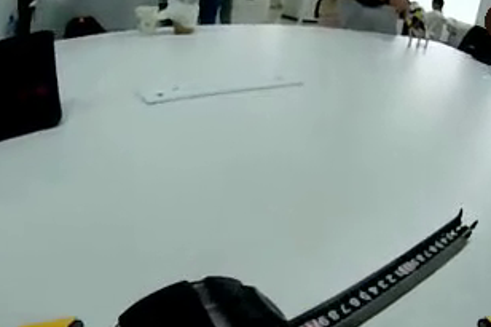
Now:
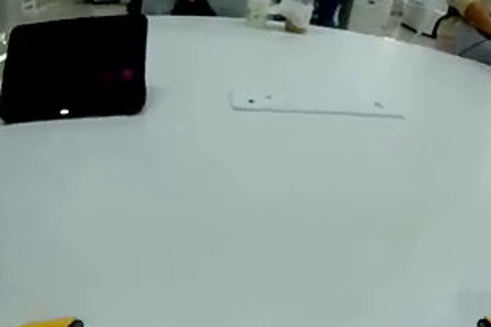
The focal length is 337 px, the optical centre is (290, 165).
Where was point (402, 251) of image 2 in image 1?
[335, 186]
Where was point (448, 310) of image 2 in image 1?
[400, 224]
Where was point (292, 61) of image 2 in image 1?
[189, 57]
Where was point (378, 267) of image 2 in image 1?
[318, 202]
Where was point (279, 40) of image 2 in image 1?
[173, 40]
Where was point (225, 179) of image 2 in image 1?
[156, 161]
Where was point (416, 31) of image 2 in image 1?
[297, 19]
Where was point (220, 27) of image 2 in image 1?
[114, 39]
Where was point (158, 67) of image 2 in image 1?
[68, 81]
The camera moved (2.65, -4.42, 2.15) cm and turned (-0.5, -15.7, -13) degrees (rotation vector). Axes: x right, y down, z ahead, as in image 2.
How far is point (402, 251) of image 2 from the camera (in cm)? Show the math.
Same point in image 1: (335, 186)
Lens distortion: too large to triangulate
Estimated depth ≈ 31.6 cm
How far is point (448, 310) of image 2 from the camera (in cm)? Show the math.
Same point in image 1: (400, 224)
Lens distortion: too large to triangulate
Estimated depth ≈ 26.6 cm
